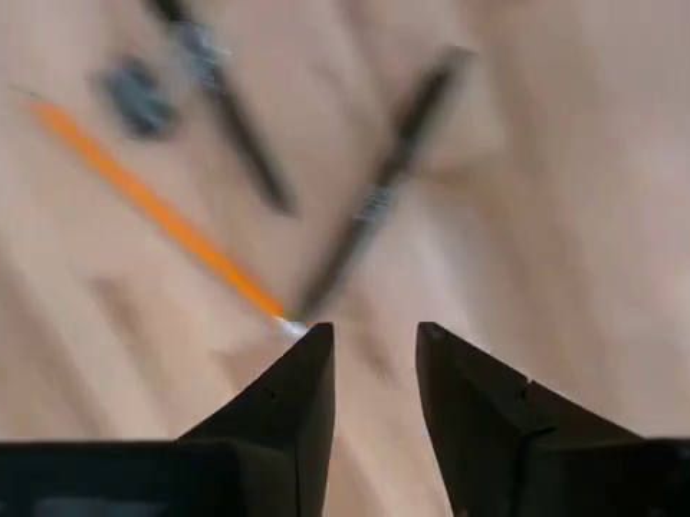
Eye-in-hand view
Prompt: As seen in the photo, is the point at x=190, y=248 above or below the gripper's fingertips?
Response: Above.

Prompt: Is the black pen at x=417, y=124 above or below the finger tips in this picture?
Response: Above.

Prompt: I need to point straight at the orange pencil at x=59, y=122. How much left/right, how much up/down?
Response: 14.3 cm to the left, 4.0 cm up.

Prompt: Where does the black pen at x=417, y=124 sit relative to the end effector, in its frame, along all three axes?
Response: 2.3 cm to the right, 4.0 cm up, 11.0 cm forward.

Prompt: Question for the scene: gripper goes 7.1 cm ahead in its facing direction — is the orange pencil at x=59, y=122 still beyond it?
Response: Yes.

